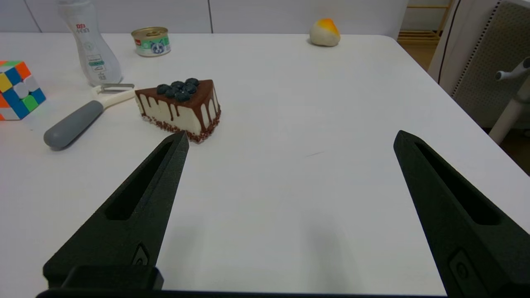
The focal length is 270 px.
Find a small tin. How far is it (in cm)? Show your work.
Position in the image: (151, 41)
Edge pixels: (135, 44), (168, 39)
Size in the image = sqrt((168 - 135)**2 + (44 - 39)**2) = 33 px
Real size ~ 6.5 cm
Distance = focal length * real size / size in the image = 270 * 6.5 / 33 = 53.2 cm
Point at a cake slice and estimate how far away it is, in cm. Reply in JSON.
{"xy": [182, 108], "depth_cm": 29.4}
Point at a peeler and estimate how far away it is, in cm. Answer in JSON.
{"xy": [80, 118], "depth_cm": 33.4}
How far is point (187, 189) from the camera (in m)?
0.271
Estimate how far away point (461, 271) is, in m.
0.084
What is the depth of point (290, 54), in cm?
54.6
